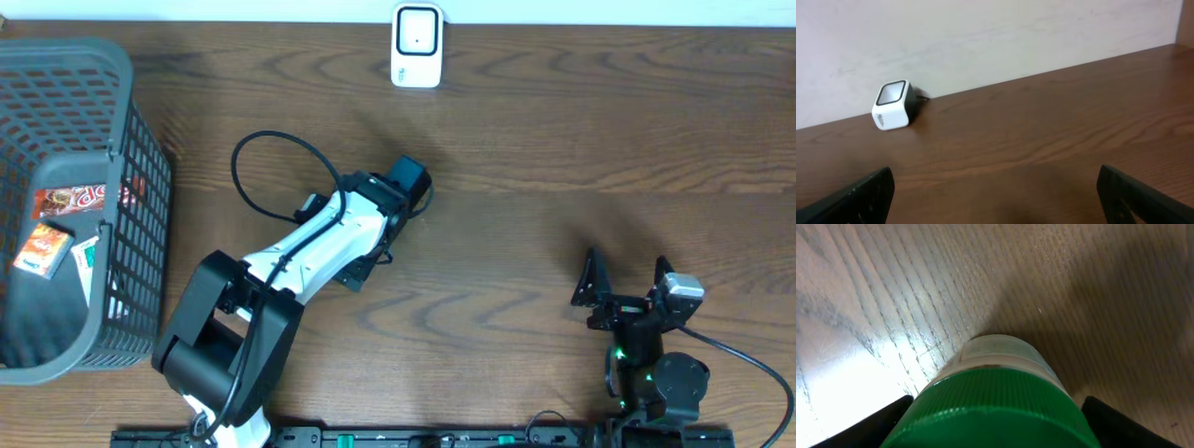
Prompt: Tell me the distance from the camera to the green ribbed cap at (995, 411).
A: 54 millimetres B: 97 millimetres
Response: A

